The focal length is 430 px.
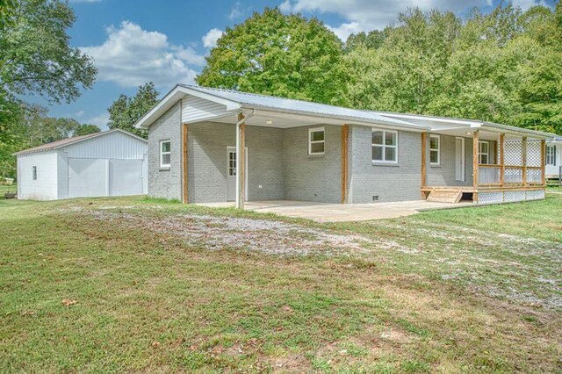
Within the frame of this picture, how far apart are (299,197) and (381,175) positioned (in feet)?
10.8

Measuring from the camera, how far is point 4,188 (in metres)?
37.2

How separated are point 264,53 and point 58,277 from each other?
30020 mm

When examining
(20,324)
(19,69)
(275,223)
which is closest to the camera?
(20,324)

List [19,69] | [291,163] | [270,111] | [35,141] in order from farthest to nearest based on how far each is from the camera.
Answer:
[35,141]
[19,69]
[291,163]
[270,111]

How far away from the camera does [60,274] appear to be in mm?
5039

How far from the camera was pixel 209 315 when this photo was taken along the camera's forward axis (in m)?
3.66

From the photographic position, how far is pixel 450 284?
4770 millimetres

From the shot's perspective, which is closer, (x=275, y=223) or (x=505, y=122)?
(x=275, y=223)

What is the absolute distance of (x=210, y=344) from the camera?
312 centimetres

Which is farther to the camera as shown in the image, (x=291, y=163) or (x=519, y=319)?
(x=291, y=163)

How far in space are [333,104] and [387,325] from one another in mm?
29174

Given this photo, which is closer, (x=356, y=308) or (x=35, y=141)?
(x=356, y=308)

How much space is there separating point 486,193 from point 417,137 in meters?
3.44

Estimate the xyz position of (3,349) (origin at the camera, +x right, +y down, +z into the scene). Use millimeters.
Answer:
(-1950, 1146, 3041)

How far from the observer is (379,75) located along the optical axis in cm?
3180

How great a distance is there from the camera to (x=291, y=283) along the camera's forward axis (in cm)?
472

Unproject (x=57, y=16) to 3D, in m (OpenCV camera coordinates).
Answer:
(-14.66, -11.20, 28.34)

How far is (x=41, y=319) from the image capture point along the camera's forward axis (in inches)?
142

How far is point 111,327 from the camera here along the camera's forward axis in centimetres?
342

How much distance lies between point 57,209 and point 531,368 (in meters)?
13.7

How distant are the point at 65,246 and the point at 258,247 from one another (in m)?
3.05

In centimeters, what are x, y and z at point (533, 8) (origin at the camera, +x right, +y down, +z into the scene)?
(2636, -1866, 4512)
